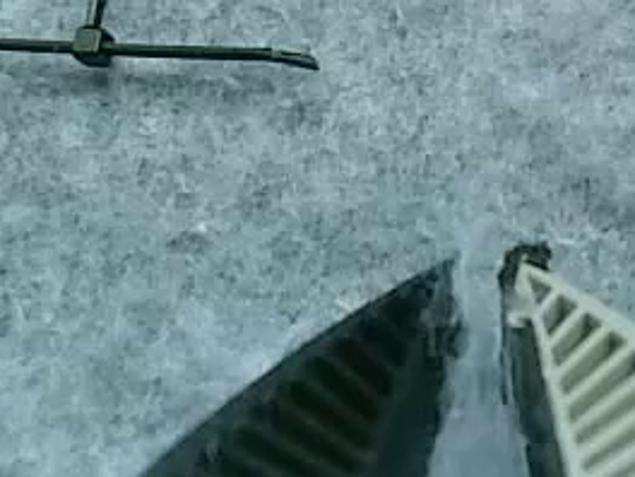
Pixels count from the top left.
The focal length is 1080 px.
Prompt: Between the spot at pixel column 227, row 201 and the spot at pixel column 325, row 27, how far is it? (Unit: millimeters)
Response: 28 mm

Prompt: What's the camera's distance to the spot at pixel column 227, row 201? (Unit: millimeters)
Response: It's roughly 156 mm from the lens.

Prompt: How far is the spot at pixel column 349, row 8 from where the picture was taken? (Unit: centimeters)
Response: Roughly 15.4 cm.

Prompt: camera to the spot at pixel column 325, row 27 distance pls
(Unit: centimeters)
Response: About 15.5 cm from the camera.

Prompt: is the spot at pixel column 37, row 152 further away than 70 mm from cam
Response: yep

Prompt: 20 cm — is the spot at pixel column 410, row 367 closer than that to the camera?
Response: yep

